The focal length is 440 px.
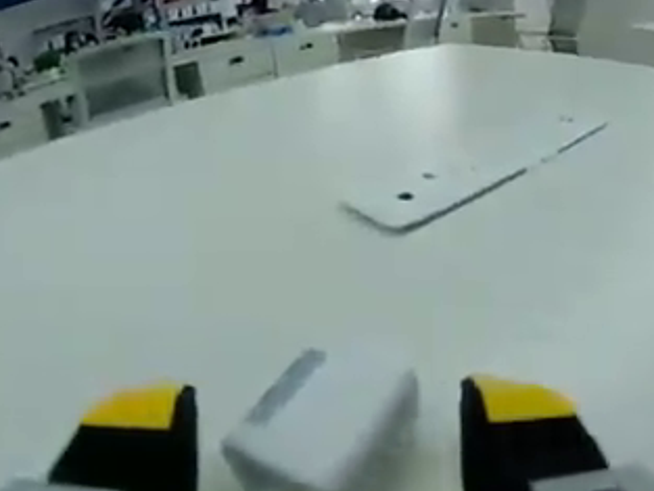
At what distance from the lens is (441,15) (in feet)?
7.61

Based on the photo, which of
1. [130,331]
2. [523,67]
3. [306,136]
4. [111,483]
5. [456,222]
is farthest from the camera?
[523,67]

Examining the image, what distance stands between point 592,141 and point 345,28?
8.171 feet

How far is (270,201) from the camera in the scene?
30.4cm

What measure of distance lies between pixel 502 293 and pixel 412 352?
0.05 meters

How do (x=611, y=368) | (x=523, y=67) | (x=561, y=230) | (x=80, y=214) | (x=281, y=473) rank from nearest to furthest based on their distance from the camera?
1. (x=281, y=473)
2. (x=611, y=368)
3. (x=561, y=230)
4. (x=80, y=214)
5. (x=523, y=67)

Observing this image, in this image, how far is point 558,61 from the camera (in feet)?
2.26

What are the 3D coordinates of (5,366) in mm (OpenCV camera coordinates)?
(-158, 67, 172)

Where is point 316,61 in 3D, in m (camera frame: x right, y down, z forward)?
(-0.056, -1.004, 2.271)

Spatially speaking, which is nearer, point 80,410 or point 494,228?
point 80,410

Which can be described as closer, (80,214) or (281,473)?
(281,473)

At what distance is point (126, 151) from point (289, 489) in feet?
1.59

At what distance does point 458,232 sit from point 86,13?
6.82 metres

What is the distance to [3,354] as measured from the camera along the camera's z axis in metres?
0.18

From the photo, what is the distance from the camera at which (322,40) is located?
7.493 ft

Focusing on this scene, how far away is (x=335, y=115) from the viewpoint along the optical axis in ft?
1.60

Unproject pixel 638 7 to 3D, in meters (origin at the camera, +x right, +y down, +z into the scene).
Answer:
(3.341, -2.349, 3.268)

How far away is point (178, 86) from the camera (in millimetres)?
1945

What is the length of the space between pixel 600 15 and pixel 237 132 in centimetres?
507.9

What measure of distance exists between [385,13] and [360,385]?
311.1 cm

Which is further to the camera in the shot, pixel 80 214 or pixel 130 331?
pixel 80 214

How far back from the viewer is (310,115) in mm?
501

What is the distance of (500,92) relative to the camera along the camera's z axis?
504 mm
